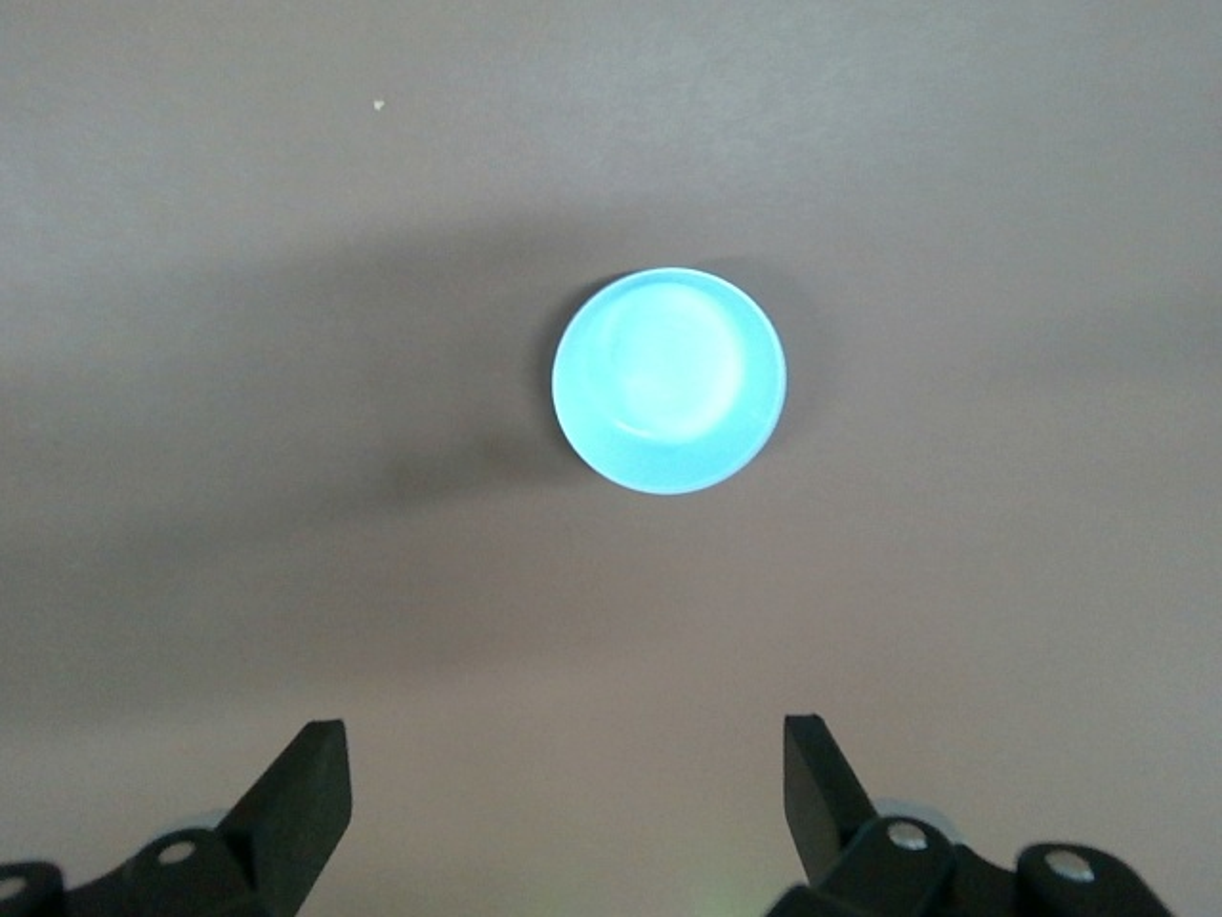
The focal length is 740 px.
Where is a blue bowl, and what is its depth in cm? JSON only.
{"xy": [669, 373], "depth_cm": 41.4}
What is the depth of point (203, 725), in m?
0.512
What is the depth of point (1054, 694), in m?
0.503
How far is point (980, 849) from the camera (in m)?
0.555
